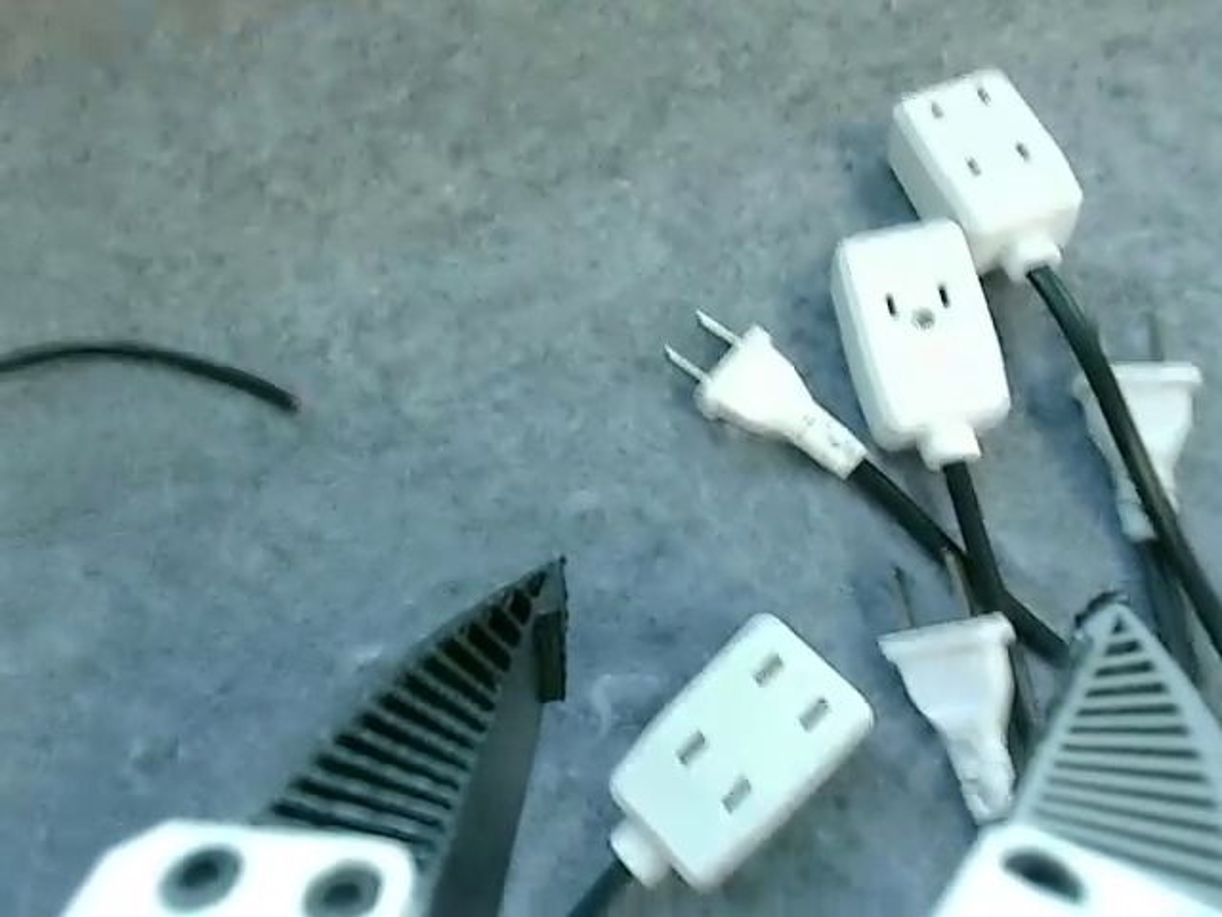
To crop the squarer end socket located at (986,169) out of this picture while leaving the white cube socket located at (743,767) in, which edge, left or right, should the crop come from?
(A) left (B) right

B

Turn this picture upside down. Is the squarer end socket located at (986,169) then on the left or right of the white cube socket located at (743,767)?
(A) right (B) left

B

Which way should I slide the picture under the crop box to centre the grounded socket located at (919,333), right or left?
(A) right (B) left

B

